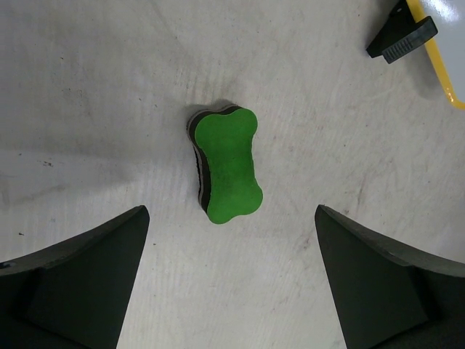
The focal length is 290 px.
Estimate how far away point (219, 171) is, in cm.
17.0
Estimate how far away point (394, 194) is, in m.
0.290
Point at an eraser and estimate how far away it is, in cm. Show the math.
Position in the image: (227, 165)
Edges: (219, 110), (237, 216)
Apparent span = sqrt((237 - 219)^2 + (216 - 110)^2) = 108 px
Actual span: about 6.9 cm
Distance = focal length * actual span / apparent span = 290 * 6.9 / 108 = 18.5 cm
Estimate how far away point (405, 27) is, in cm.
18.0
